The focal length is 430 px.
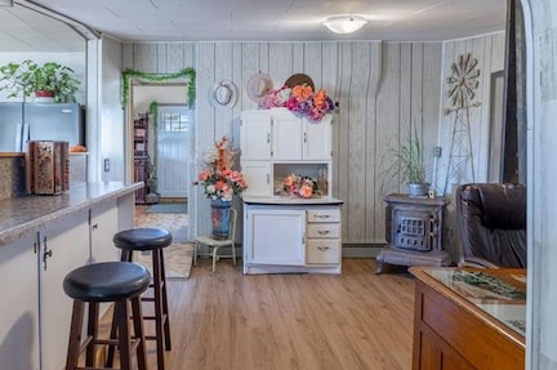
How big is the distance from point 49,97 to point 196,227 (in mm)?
2105

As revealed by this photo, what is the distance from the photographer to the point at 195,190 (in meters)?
4.72

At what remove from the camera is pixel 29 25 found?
3472 mm

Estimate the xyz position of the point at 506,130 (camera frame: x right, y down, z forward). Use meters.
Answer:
(0.85, -0.21, 1.72)

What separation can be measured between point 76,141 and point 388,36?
3367 mm

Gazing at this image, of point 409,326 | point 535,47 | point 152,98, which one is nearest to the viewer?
point 535,47

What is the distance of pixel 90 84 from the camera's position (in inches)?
157

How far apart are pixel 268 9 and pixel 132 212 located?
1.99m

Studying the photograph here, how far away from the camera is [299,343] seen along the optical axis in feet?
9.73

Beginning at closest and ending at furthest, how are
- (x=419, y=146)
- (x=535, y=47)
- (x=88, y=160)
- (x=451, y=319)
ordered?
(x=535, y=47) → (x=451, y=319) → (x=88, y=160) → (x=419, y=146)

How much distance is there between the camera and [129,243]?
2.46 metres

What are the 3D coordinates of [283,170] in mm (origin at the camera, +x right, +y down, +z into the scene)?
(35, -166, 4807)

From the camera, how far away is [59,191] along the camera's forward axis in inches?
90.8

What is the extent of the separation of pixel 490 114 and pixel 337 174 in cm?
159

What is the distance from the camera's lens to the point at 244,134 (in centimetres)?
447

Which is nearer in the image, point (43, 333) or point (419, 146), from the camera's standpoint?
point (43, 333)

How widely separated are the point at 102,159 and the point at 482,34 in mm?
4014

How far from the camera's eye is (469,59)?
15.1 ft

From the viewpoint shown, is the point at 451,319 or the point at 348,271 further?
the point at 348,271

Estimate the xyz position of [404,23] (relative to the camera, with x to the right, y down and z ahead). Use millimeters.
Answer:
(1125, -1469, 3953)

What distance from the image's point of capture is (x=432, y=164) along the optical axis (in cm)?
503

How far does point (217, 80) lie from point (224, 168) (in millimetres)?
988

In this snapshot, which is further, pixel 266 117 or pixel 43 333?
pixel 266 117
